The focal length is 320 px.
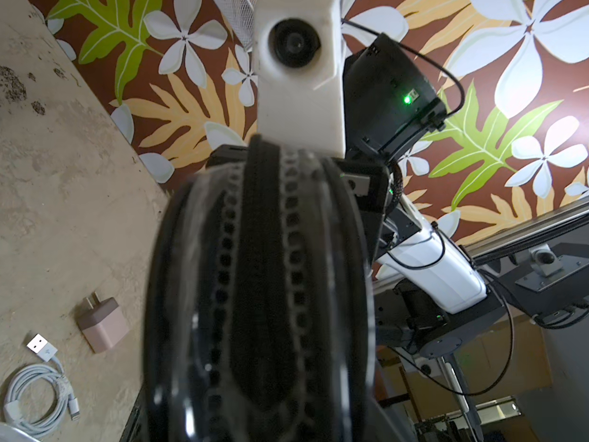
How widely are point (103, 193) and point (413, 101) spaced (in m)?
0.436

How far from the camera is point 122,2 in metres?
0.522

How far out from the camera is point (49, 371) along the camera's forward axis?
29.1 centimetres

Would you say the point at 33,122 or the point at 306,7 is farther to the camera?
the point at 33,122

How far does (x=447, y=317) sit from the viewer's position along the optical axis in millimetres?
431

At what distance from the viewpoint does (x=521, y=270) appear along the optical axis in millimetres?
745

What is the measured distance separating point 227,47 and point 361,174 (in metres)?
0.492

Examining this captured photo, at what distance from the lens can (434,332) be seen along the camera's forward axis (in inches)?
17.25

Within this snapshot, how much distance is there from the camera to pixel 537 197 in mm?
702

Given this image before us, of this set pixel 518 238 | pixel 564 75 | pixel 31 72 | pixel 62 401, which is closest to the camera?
pixel 62 401

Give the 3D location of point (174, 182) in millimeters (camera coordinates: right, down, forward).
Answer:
(-264, -80, 672)

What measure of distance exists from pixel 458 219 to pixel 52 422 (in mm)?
743

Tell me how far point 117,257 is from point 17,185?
0.145 m

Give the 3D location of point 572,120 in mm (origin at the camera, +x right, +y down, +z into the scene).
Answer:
(506, -174, 631)

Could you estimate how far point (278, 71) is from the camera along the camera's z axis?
14.0 centimetres

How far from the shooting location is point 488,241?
2.393ft

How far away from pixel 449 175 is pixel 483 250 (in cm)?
17.7

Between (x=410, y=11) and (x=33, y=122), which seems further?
(x=410, y=11)

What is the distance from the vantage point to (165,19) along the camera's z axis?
0.536 m

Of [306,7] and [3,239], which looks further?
[3,239]

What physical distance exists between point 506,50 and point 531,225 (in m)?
0.343

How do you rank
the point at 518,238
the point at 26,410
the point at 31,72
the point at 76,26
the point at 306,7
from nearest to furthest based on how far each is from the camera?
the point at 306,7, the point at 26,410, the point at 31,72, the point at 76,26, the point at 518,238

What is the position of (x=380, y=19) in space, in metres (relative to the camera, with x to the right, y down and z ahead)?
(0.142, -0.317, 0.541)
